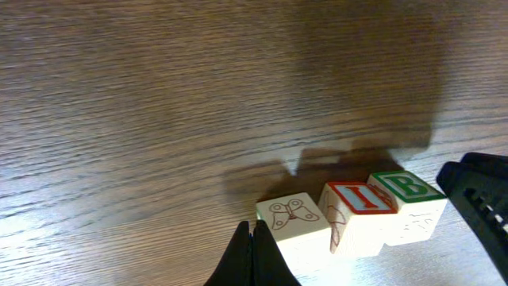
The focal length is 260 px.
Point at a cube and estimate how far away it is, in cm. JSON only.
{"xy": [421, 202], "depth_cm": 13.6}
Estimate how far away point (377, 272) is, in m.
0.212
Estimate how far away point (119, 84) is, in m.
0.102
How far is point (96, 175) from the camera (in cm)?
11.6
